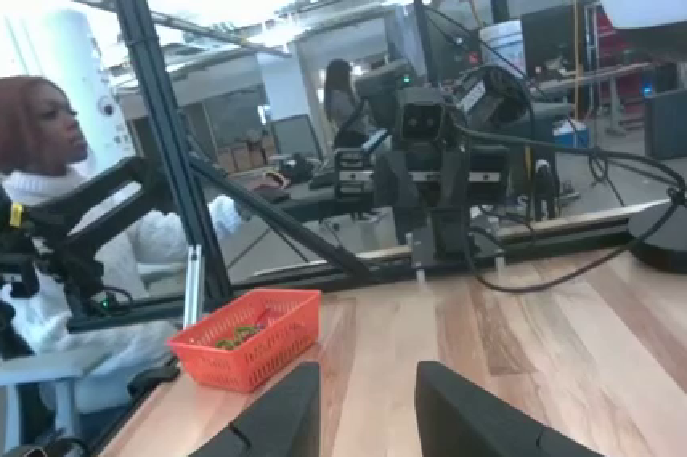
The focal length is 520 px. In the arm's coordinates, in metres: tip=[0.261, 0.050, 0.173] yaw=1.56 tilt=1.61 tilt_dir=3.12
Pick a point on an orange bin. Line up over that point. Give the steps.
Orange bin: pixel (233, 369)
Spot straight below the gripper: below the picture
Offset right in the picture: about -0.128 m
Offset up in the picture: about 0.371 m
Picture right, in the arm's axes = (cos(yaw), sin(yaw)) = (cos(1.56), sin(1.56)) = (0.011, 1.000)
Picture up, in the arm's axes = (-sin(yaw), cos(yaw)) = (-1.000, 0.011)
Move = offset right * picture right + offset up * picture up = -0.128 * (0.011, 1.000) + 0.371 * (-1.000, 0.011) = (-0.372, -0.124) m
Goal = tip + move = (0.261, 0.050) + (-0.372, -0.124) = (-0.111, -0.074) m
Distance to move = sqrt((-0.372)^2 + (-0.124)^2) = 0.392 m
Lined up already (within 0.02 m)? 0.392 >= 0.02, so no
